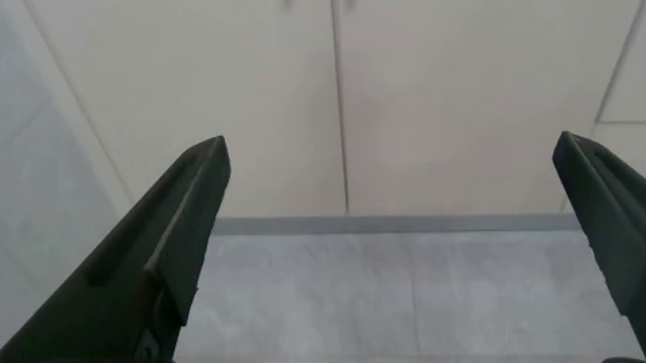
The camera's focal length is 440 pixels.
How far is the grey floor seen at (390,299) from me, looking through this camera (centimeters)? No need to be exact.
78 centimeters.
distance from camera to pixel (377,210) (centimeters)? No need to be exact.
79 centimeters.
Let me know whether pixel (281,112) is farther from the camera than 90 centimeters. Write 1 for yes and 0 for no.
0
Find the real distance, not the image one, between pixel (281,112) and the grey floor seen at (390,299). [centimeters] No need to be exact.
38 centimeters.
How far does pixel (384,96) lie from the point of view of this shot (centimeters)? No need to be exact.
62 centimeters.
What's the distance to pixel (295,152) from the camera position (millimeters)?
709 millimeters.
